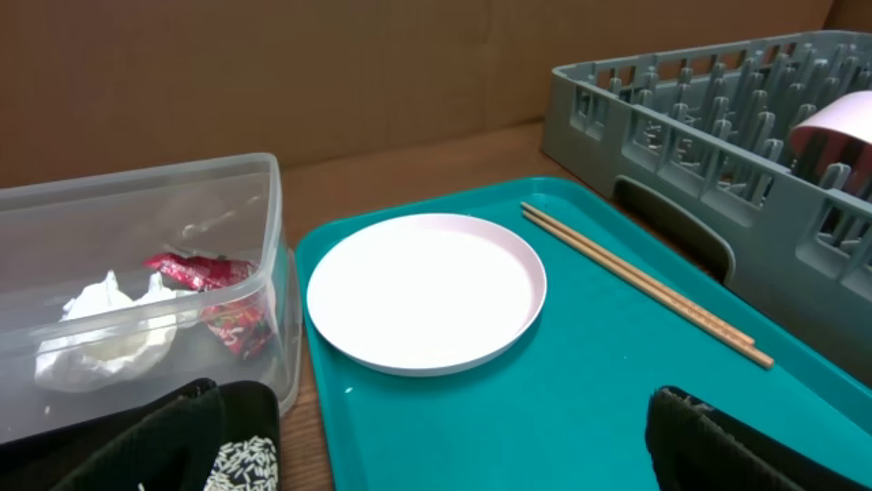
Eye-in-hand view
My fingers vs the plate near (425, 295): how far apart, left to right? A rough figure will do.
Left 0.01 metres
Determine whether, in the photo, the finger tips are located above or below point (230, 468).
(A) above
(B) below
(A) above
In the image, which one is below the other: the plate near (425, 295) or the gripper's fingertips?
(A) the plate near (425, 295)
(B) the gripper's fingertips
(B) the gripper's fingertips
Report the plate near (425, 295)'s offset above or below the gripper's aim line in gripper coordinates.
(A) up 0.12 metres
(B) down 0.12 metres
(B) down 0.12 metres
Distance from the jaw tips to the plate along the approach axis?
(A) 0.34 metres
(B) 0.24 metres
(B) 0.24 metres
